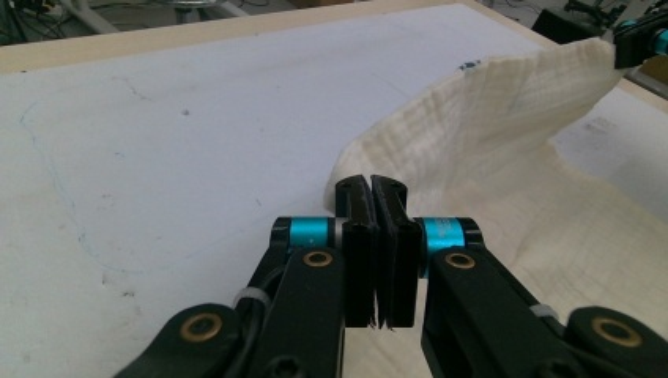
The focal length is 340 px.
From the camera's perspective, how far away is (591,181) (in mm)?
306

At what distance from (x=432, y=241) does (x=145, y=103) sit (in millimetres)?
254

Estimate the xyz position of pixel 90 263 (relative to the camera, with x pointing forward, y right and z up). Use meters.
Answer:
(0.172, -0.123, -0.038)

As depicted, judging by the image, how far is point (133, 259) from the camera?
0.18 m

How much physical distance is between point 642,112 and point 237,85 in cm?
49.0

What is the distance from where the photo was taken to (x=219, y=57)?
1.049 feet

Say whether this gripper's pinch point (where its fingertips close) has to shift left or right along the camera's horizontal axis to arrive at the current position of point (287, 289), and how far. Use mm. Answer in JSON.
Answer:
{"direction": "left", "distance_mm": 18}

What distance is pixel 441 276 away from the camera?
6.8 centimetres

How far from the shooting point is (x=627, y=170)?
33.0 cm

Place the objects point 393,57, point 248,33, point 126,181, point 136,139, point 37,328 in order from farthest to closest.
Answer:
1. point 393,57
2. point 248,33
3. point 136,139
4. point 126,181
5. point 37,328

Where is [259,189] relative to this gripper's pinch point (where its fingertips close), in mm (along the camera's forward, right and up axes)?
(111, -59, 7)

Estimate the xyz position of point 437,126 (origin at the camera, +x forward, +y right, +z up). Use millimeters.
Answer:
(190, 57, 35)

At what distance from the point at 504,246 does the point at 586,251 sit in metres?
0.07

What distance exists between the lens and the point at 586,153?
1.101ft

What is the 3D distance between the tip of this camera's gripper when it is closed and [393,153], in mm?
72

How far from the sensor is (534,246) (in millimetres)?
239

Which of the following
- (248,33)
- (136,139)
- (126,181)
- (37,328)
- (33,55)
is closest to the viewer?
(37,328)

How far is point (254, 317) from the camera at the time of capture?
0.06 m

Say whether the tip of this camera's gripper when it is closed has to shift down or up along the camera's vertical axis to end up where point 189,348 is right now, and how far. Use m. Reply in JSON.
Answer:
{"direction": "down", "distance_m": 0.017}

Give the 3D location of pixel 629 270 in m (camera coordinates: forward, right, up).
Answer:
(0.243, 0.211, -0.058)

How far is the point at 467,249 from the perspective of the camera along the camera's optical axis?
7.6cm

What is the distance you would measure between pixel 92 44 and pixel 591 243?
1.434ft

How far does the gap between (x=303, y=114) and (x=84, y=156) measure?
0.513 feet

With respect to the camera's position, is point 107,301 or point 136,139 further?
point 136,139

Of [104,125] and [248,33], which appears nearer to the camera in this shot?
[104,125]

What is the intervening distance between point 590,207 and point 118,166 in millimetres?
355

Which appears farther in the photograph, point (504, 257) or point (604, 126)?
point (604, 126)
